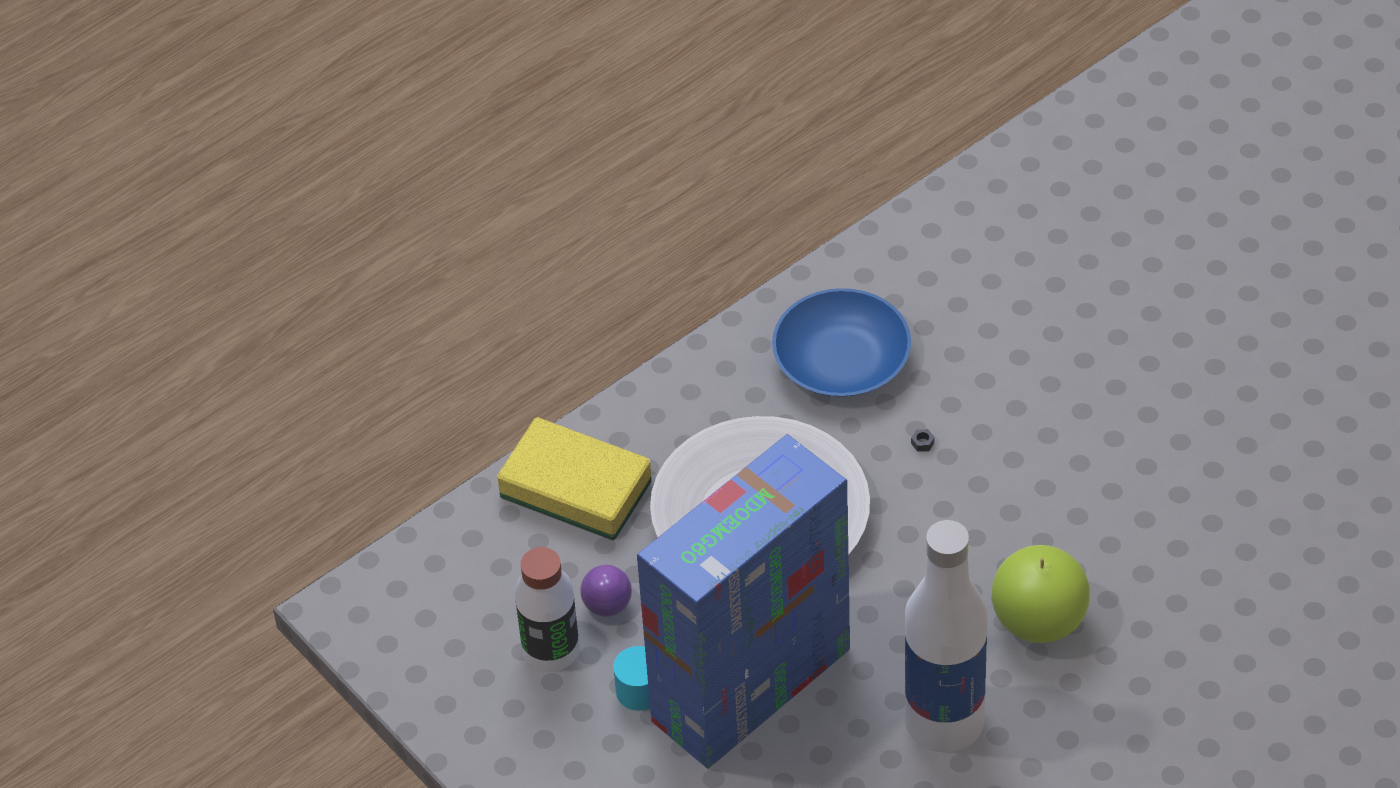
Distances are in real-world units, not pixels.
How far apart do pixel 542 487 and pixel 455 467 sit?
0.964 m

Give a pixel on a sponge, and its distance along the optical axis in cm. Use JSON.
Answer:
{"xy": [574, 478], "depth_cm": 308.9}

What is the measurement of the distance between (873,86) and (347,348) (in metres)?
0.667

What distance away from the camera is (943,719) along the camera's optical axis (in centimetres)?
291.6

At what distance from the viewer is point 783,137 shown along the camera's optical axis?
14.133ft

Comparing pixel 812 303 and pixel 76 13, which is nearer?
pixel 812 303

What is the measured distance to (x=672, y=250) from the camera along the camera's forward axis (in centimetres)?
421.2

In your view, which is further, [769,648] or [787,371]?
[787,371]

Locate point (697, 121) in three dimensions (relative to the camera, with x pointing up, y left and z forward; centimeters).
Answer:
(30.0, 0.3, 432.8)

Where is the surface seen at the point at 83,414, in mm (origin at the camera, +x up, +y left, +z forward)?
(-21, 643, 4103)

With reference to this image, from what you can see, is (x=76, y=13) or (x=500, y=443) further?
(x=76, y=13)

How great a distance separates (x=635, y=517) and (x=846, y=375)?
217 mm

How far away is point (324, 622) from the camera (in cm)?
304.7

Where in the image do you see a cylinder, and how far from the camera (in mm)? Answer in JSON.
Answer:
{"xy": [632, 678], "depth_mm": 2963}

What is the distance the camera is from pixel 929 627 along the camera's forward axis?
111.72 inches

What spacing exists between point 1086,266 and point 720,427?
1.147 ft

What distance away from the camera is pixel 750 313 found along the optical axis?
10.579 feet

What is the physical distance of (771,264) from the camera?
4195 mm

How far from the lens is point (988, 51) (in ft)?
14.357
